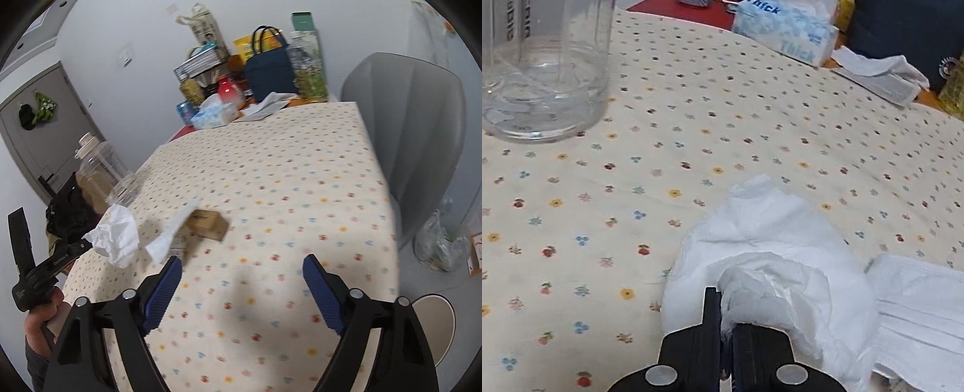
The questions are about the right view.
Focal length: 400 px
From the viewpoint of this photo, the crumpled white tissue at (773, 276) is 5 inches away.
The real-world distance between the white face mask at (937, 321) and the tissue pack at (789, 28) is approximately 17 inches.
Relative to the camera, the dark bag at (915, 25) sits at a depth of 22 inches.
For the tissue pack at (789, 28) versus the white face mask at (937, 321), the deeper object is the tissue pack.
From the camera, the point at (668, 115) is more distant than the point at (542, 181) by 4 inches.
